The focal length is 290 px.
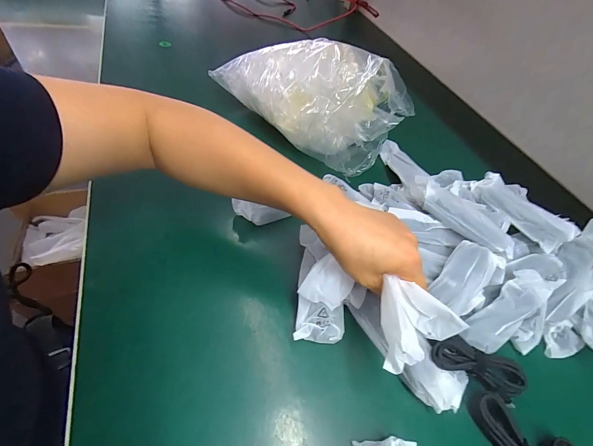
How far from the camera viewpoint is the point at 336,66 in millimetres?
385

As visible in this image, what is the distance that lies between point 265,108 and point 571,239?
457 millimetres

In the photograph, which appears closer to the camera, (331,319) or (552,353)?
(331,319)

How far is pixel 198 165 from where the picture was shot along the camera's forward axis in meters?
0.281

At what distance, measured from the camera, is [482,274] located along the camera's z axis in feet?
1.065

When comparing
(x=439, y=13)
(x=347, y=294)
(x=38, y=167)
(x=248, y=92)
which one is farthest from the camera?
(x=439, y=13)

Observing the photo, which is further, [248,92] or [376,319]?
[248,92]

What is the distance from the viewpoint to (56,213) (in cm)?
80.4

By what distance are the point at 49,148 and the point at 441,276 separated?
1.235 feet

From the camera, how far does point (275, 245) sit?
391 mm

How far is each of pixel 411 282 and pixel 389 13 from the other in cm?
100.4

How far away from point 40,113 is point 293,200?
192 mm

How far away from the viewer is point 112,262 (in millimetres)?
362

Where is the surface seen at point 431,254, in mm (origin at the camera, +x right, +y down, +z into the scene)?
(164, 39, 353)

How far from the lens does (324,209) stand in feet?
0.846

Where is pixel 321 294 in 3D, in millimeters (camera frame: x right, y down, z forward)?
(25, 72, 295)

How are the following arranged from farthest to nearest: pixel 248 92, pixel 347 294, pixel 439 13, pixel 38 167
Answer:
pixel 439 13 > pixel 248 92 > pixel 347 294 > pixel 38 167

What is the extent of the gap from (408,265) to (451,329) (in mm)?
61

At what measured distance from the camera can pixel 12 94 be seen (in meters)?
0.204

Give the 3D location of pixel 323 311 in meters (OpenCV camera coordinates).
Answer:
(0.029, 0.093, 0.306)

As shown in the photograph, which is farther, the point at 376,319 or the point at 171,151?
the point at 376,319

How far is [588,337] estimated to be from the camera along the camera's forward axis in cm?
32.3

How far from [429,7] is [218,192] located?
967 mm
